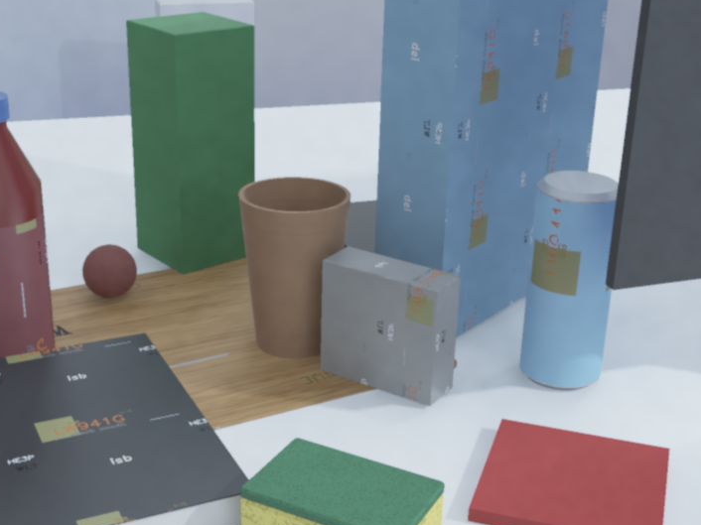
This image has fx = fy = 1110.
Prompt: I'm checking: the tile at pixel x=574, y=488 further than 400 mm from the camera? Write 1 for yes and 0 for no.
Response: 1

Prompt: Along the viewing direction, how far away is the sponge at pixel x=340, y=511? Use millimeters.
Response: 527

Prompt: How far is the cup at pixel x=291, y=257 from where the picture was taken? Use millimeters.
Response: 708

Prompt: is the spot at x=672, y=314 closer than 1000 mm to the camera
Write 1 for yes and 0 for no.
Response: 1

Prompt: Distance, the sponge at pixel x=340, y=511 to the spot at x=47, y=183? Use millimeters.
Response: 648

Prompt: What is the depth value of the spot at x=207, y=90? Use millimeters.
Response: 831

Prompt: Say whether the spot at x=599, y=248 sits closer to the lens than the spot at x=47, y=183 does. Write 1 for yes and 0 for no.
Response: 1

